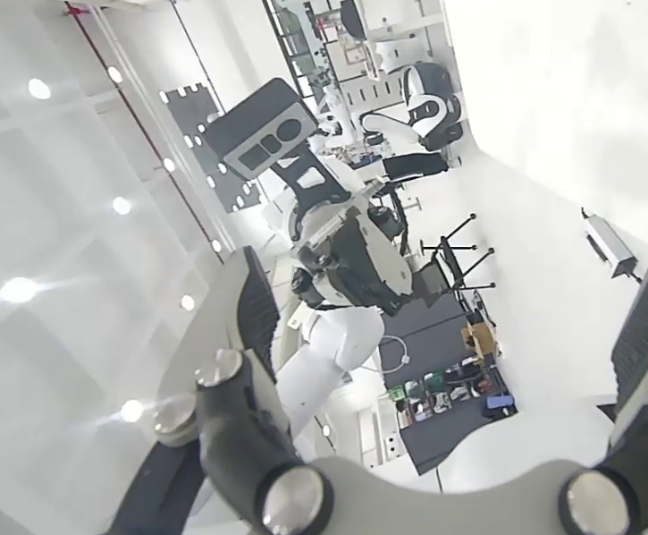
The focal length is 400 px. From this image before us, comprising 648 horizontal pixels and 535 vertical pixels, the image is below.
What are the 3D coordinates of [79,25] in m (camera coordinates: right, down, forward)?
(-3.321, -3.536, 6.730)

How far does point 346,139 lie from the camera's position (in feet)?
9.69

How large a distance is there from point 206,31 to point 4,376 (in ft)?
15.87

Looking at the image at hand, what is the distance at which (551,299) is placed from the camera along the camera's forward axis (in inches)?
93.21

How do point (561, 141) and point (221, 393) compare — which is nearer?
point (221, 393)

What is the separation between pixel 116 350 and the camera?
6.10m

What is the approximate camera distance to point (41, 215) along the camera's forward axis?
5764 mm

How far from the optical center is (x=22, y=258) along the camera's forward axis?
551.5 cm

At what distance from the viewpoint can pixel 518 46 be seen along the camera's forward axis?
15.78 inches

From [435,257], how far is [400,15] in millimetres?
2427

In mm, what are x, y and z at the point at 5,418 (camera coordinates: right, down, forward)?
(-2807, 1356, 5108)

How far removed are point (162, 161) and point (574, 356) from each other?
6884mm

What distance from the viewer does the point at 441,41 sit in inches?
103.88

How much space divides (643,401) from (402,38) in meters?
3.69

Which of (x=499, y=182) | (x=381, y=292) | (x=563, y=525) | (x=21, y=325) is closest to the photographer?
(x=563, y=525)

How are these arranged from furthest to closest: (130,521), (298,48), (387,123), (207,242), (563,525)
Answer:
(207,242) > (298,48) > (387,123) > (130,521) > (563,525)

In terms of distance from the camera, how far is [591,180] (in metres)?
0.35

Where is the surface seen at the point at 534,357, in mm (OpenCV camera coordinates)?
(1794, 791, 3147)

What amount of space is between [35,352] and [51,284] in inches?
29.31

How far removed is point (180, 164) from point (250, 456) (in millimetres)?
7718

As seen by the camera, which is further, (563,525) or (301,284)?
(301,284)

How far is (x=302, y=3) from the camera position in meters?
5.79
